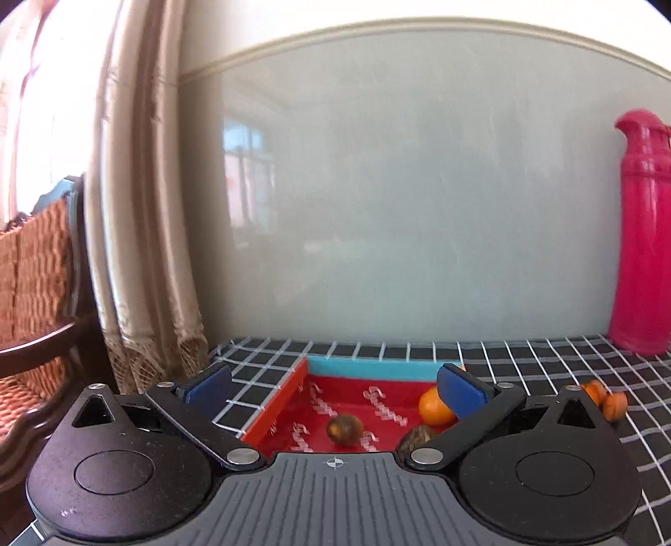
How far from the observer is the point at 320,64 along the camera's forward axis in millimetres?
446

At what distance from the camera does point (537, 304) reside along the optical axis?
1.483 feet

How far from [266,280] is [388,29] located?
518 mm

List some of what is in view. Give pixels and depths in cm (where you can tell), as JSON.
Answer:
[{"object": "woven wicker chair", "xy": [33, 261]}, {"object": "glossy smooth tangerine", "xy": [434, 407]}, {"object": "shallow rectangular red tray", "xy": [271, 415], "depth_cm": 25.4}, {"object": "beige fringed curtain", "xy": [146, 251], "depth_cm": 49.9}]

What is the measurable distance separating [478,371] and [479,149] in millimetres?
337

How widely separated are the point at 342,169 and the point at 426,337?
12.36 inches

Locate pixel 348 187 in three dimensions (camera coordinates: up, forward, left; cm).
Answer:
(16.6, 49.3, -2.2)

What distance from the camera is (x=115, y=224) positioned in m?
0.437

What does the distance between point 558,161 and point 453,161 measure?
0.622 ft

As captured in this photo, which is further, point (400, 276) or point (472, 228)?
point (400, 276)

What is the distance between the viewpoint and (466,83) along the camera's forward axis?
1.305ft

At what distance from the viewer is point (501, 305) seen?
1.544 ft

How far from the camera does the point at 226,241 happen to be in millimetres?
573

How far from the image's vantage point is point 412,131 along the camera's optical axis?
1.457ft

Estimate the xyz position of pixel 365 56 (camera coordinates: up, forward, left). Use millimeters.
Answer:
(398, 425, -52)

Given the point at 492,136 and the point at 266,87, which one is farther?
the point at 266,87

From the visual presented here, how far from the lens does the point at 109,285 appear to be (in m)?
0.464
